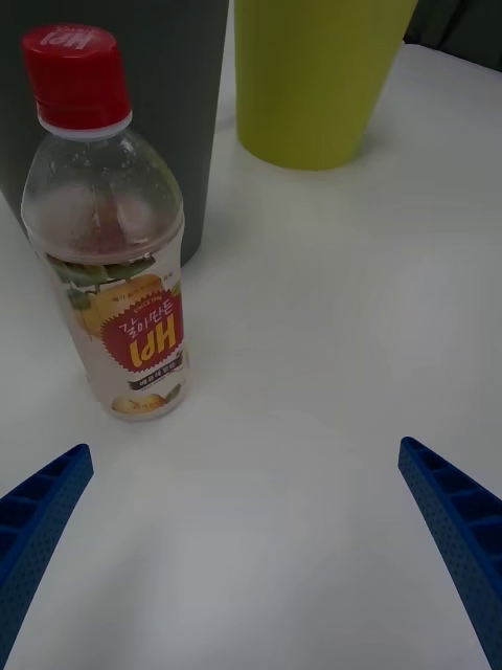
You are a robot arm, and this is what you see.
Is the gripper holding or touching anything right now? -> No, the blue fingers are open with nothing between them.
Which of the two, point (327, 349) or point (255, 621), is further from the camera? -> That would be point (327, 349).
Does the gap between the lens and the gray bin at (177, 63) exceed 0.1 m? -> Yes.
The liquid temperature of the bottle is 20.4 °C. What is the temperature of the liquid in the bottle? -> It is 20.4 °C.
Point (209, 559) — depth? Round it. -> Point (209, 559) sits about 0.24 m away.
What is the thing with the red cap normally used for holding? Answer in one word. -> Drinks
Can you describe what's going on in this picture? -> A clear plastic bottle with a red cap and a fruit-pictured label stands on a white surface. Behind it are a dark grey container-like object and a yellow-green one. Two blue gripper fingers reach in from the lower left and right edges.
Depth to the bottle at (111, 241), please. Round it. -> It's 0.16 m away.
